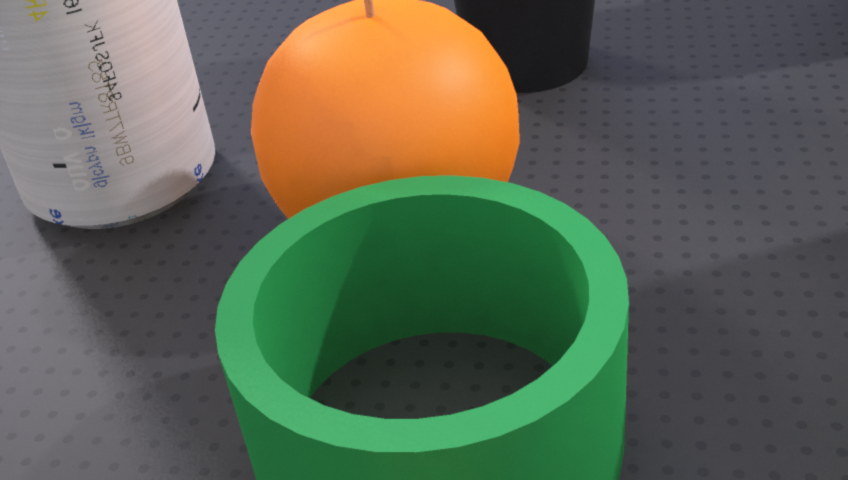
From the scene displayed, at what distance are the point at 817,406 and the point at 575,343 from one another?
8.1 cm

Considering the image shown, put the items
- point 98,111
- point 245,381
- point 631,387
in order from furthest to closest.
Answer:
point 98,111 > point 631,387 > point 245,381

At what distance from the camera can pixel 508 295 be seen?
27.9 centimetres

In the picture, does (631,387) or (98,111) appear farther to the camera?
(98,111)

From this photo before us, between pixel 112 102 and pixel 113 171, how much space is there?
24 mm

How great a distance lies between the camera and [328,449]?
20.5 centimetres

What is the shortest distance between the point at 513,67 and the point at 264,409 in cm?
21.2

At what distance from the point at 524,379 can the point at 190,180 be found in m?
0.14

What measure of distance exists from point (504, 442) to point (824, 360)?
114 millimetres

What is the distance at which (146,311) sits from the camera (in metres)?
0.32

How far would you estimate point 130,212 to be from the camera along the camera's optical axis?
34.3 cm

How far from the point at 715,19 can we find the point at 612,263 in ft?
0.74

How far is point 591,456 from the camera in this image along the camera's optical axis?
0.735 feet

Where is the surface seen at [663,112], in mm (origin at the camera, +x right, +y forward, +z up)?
(86, 375, 46)

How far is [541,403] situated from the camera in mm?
206

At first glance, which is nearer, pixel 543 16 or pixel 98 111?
pixel 98 111

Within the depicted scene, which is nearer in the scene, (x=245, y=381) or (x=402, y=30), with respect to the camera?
(x=245, y=381)

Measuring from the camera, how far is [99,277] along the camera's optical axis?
0.33m

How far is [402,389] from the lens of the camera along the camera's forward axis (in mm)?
279

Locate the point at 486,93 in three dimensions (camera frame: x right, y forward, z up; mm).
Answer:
(17, 288, 40)

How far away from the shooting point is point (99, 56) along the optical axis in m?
0.31

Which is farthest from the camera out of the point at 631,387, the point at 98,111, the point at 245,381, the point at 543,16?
the point at 543,16

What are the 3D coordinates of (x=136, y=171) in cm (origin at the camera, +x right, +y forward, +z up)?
(-9.2, 33.6, 2.2)
